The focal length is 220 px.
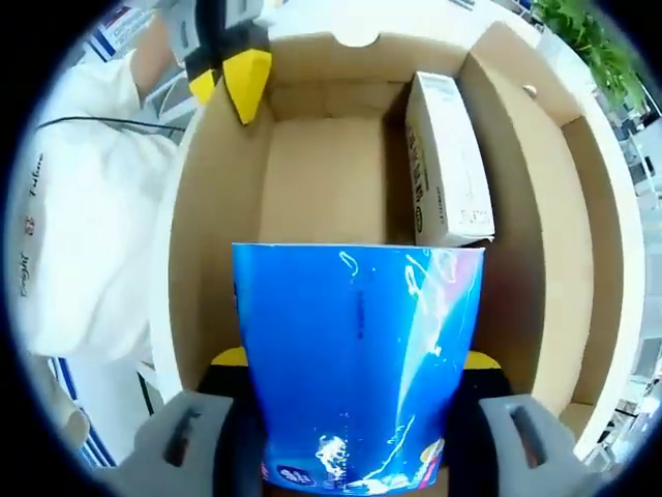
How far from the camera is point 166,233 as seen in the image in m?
0.07

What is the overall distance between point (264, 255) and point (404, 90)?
0.15 m

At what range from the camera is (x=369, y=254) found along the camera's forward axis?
66 millimetres

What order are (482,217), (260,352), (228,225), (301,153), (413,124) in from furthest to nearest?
1. (301,153)
2. (413,124)
3. (228,225)
4. (482,217)
5. (260,352)

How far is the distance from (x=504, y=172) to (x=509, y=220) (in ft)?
0.08

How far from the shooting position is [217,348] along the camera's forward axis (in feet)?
0.31

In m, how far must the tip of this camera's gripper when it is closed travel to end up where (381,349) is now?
0.07

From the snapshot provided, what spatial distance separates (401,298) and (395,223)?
0.330 feet

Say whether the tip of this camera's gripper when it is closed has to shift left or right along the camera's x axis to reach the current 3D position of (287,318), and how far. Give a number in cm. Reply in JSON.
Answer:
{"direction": "left", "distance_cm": 3.1}

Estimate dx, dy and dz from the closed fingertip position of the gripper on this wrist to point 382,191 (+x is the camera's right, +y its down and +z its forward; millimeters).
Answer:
(14, -102, 32)

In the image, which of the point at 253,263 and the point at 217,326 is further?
the point at 217,326

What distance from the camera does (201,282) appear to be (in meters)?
0.09

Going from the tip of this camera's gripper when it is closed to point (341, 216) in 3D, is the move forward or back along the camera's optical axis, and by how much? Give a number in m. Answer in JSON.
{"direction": "forward", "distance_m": 0.029}

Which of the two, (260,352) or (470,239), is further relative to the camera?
(470,239)

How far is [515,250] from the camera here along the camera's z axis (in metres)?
0.08

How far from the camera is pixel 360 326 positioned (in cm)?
6.3

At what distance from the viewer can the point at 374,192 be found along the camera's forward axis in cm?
15.9

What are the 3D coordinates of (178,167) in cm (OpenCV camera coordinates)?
(-7.5, -3.8, 6.9)

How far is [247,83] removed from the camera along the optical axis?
86 millimetres

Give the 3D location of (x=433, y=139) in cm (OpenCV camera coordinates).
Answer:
(4.5, -6.0, 9.8)

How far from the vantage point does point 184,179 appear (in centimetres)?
7.2

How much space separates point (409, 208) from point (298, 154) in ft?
0.33

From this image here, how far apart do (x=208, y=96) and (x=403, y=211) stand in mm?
151

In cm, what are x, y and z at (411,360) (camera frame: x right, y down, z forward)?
(2.0, 3.4, 6.1)

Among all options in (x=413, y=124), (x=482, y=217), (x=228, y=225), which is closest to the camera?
(x=482, y=217)
